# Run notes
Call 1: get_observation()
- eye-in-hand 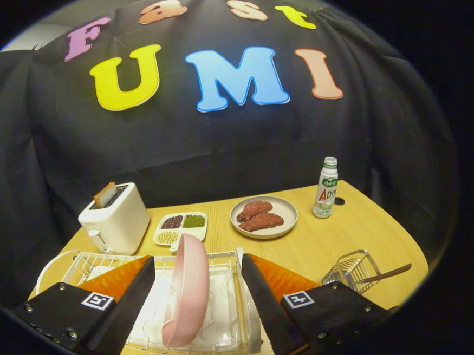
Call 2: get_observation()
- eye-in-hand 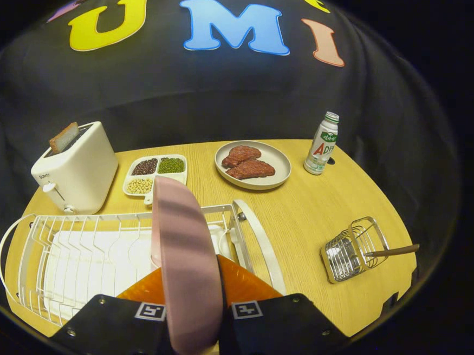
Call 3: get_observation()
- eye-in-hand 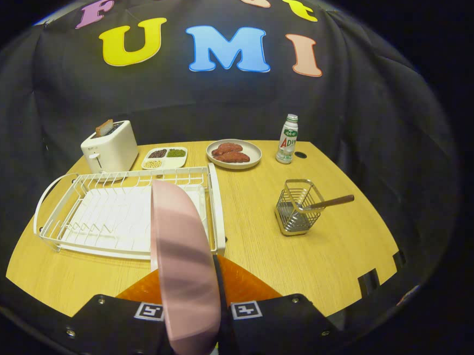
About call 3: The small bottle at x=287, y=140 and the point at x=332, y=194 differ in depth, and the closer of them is the point at x=332, y=194.
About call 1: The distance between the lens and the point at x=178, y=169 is 25.4 in.
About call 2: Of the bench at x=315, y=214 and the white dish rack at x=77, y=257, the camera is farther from the bench.
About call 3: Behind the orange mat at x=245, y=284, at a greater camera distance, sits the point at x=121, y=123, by 16.9 in.
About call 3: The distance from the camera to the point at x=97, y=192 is 15.6 in.
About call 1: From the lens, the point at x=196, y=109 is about 23.0 in away.
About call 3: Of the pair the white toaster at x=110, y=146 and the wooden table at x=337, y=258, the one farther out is the white toaster.
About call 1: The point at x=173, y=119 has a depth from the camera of 22.9 in.
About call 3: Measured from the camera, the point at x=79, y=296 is 5.5 in away.
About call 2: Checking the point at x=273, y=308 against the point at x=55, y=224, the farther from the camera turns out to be the point at x=55, y=224.
